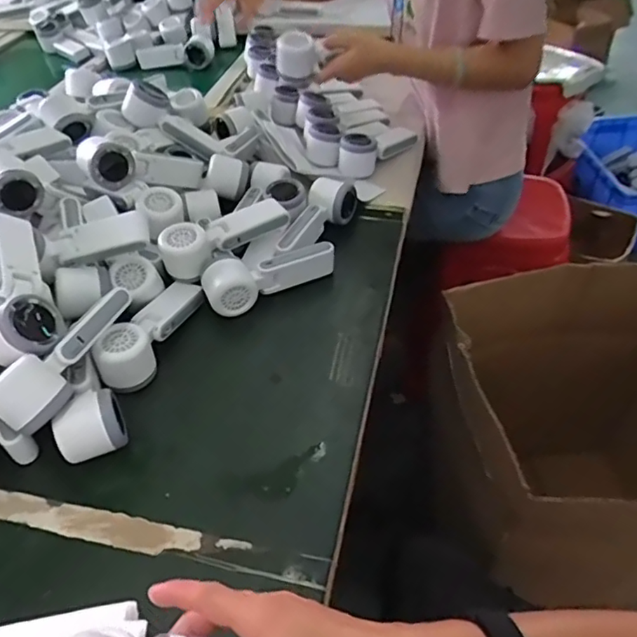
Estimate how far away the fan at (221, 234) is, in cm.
68.7
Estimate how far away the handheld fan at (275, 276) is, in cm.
68.2
